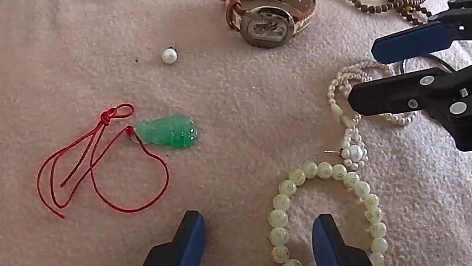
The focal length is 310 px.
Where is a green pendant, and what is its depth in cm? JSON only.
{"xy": [175, 131], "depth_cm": 14.1}
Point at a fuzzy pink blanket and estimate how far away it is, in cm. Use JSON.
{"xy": [86, 4], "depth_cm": 18.4}
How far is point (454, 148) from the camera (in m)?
0.170
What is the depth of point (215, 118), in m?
0.150
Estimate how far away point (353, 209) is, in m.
0.138
